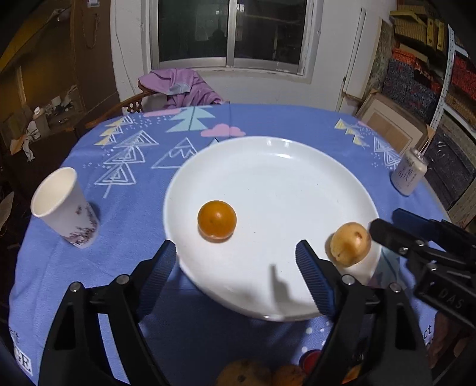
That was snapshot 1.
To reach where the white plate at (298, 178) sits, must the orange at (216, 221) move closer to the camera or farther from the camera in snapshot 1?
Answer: Farther.
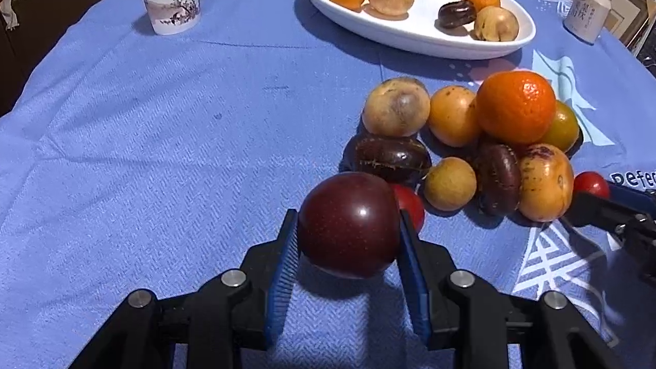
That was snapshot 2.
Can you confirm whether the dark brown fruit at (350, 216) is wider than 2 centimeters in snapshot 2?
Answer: Yes.
